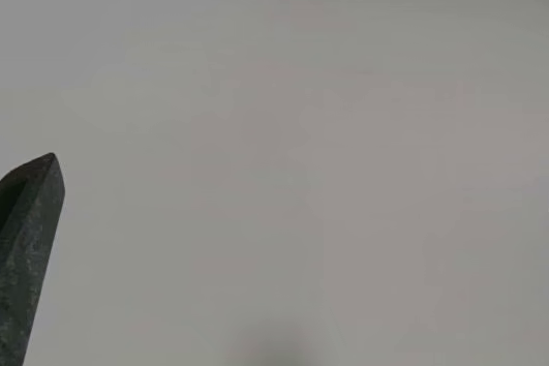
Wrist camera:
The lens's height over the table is 17.5 centimeters.
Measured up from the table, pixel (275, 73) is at 0.0 centimeters.
